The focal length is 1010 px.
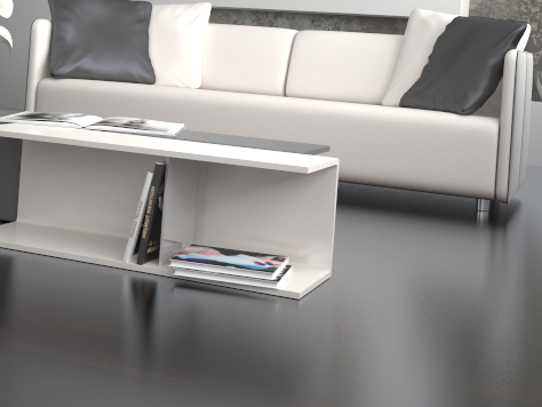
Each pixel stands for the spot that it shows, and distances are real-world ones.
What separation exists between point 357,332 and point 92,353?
61cm

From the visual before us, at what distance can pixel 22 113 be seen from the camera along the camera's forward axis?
10.4ft

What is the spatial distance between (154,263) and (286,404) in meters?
0.95

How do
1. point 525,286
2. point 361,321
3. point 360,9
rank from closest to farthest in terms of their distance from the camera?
1. point 361,321
2. point 525,286
3. point 360,9

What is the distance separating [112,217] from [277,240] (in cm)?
50

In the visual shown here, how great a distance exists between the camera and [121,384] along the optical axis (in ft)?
5.81

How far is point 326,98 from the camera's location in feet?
16.0

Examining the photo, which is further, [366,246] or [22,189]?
[366,246]

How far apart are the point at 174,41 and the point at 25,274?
274 cm

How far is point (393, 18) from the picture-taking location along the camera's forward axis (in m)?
6.85

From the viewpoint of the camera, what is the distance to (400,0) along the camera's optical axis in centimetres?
654

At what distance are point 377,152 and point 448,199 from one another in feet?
1.50

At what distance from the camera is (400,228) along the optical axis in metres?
3.65

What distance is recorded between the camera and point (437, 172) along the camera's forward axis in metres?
4.18

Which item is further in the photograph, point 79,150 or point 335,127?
point 335,127

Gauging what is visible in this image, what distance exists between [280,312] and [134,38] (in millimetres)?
2856

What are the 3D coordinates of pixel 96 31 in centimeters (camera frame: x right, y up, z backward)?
(-85, 83, -484)

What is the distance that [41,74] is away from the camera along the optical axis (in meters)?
4.74

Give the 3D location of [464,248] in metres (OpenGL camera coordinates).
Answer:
(0.61, -0.13, -3.36)

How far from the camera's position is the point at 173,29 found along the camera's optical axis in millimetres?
5042

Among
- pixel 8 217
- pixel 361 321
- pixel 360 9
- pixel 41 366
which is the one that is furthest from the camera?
pixel 360 9

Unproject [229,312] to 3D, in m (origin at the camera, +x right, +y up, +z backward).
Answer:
(-0.09, -0.24, -2.30)
